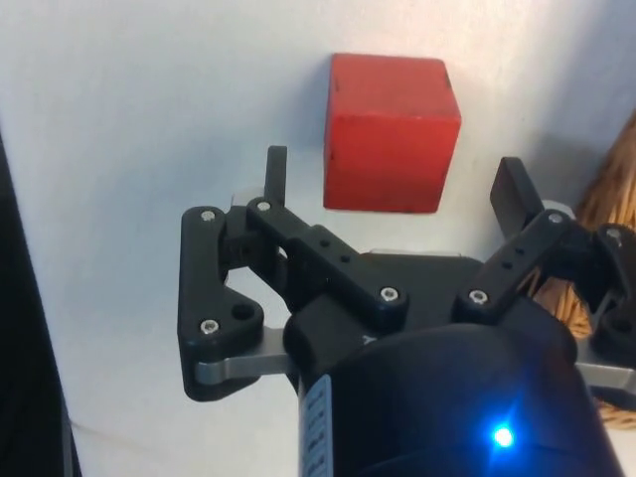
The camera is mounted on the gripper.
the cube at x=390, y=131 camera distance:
23.2 cm.
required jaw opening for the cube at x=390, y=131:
5.1 cm.
